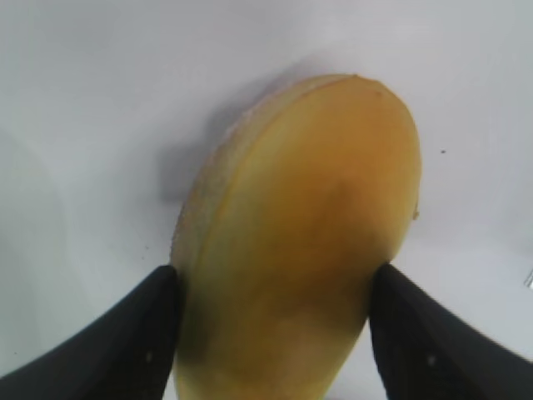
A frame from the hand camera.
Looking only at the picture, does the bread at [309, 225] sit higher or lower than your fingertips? In the picture, the bread at [309, 225] appears higher than the fingertips.
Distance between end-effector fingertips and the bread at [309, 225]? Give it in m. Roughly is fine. Something like 0.03m.
